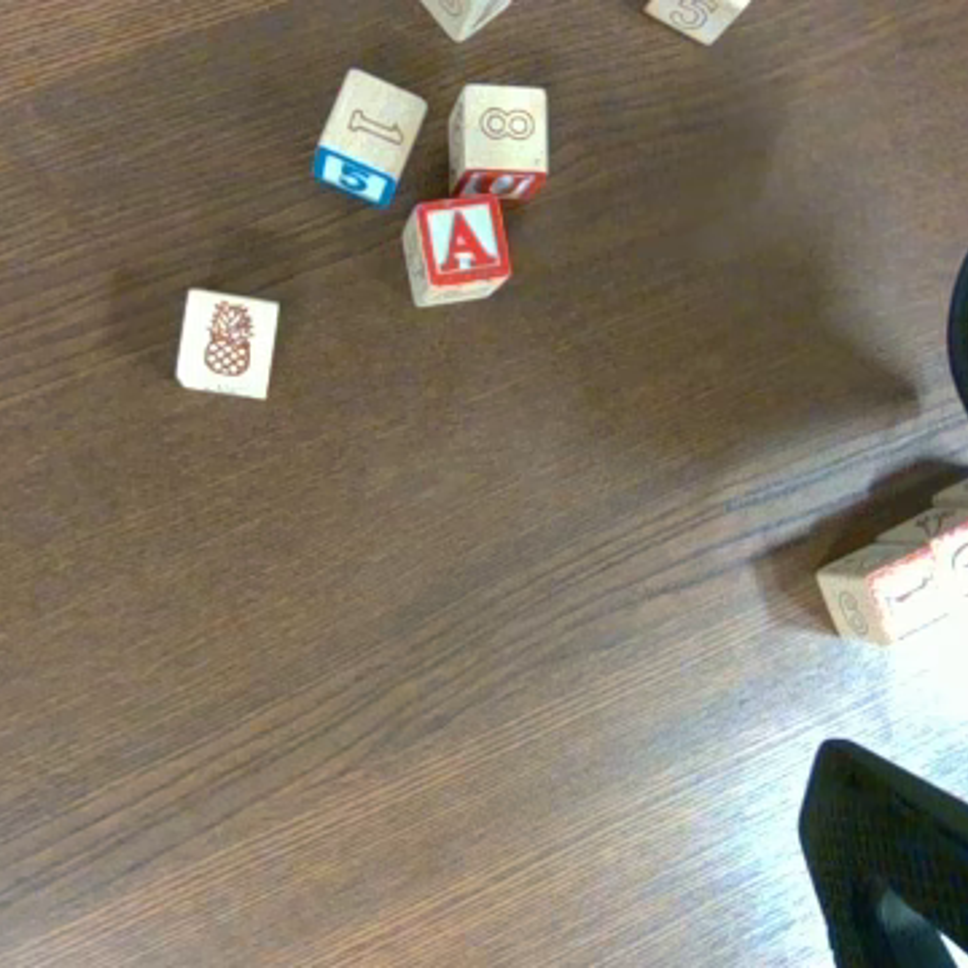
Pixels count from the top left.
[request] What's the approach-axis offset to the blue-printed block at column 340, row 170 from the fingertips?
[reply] 25.8 cm
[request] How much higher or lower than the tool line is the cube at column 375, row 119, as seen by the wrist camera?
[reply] 5.3 cm up
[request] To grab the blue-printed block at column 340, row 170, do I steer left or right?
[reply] left
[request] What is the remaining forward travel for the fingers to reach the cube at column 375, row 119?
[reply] 25.4 cm
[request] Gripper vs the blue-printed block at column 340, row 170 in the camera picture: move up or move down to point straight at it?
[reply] up
